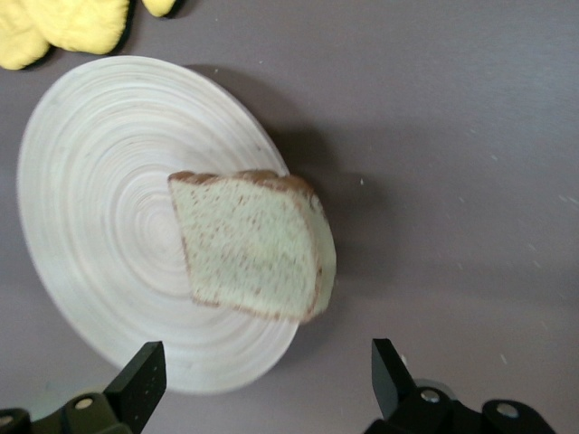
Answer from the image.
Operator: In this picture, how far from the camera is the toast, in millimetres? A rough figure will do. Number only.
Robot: 254
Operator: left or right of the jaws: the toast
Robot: left
